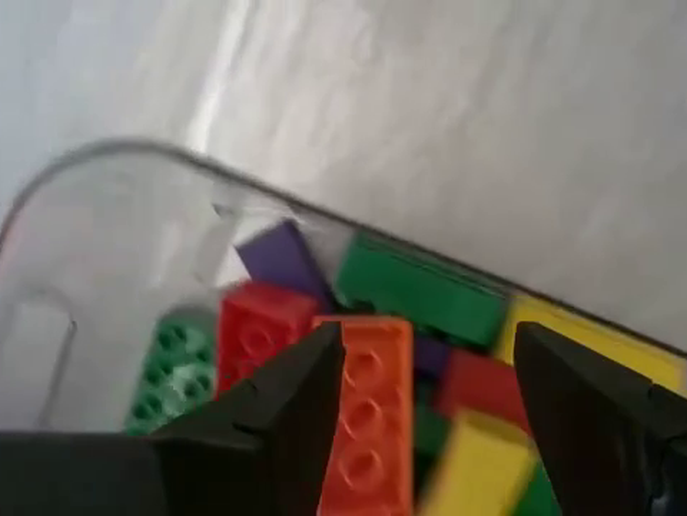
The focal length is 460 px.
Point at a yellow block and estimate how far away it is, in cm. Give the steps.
Position in the image: (484, 473)
Opposite edges: (440, 459), (523, 491)
Apparent size = √((523 - 440)² + (491 - 459)²) = 89 px
Actual size ≈ 3.0 cm
Depth = focal length · actual size / apparent size = 460 · 3.0 / 89 = 15.5 cm
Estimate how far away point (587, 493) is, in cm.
7.3
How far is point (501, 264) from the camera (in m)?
0.211
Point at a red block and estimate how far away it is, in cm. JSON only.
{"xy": [268, 314], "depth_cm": 16.6}
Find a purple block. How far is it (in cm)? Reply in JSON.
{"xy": [276, 258], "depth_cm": 19.2}
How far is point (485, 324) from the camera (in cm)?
17.8
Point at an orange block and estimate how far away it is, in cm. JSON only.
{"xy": [369, 467], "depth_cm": 15.3}
